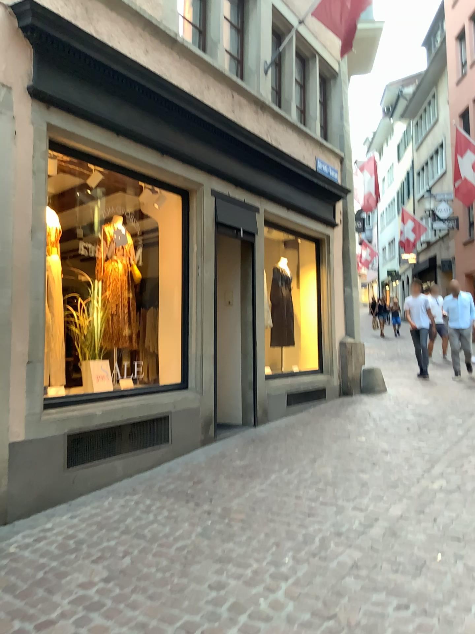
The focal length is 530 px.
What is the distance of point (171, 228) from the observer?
15.8ft

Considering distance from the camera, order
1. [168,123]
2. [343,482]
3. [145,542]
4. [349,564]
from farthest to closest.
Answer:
[168,123], [343,482], [145,542], [349,564]

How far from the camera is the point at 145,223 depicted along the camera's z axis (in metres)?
4.79

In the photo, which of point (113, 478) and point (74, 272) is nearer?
point (113, 478)

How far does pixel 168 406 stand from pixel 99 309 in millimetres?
1076

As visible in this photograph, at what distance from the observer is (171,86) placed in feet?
15.3

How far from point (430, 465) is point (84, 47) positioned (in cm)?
419

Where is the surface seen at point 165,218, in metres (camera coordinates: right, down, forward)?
(-0.64, -0.84, 4.81)

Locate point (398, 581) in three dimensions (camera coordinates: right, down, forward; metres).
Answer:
(0.76, 1.28, 2.49)

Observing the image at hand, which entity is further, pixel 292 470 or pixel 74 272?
pixel 74 272

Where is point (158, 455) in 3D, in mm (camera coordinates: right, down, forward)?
(-678, 1262, 4582)

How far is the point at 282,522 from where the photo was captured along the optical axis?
3281mm

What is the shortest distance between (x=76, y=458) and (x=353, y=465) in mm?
2234

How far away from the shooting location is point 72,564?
2.77 m

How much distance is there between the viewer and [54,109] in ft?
12.6

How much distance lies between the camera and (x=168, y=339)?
478cm

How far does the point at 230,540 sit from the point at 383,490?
52.6 inches

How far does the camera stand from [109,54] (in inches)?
157

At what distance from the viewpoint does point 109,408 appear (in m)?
4.16

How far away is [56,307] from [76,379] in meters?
0.63

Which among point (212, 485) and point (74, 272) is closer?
point (212, 485)

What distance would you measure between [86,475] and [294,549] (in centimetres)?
177

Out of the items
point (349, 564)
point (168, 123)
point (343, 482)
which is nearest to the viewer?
point (349, 564)
